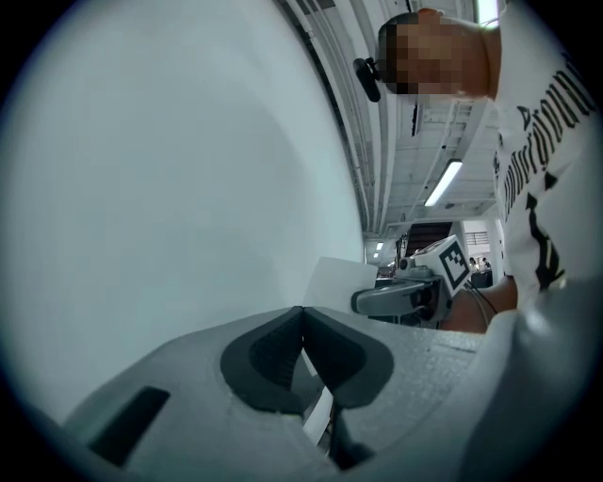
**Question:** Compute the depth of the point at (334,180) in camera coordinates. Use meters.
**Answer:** Roughly 0.774m.

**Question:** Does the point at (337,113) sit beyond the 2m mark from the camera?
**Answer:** No.

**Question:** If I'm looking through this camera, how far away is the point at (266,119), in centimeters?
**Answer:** Roughly 23.1cm.

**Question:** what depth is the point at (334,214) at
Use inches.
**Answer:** Roughly 27.9in.

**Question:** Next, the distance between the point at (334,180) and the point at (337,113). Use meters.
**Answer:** Roughly 0.884m.

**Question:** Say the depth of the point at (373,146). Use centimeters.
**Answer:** Roughly 118.8cm.

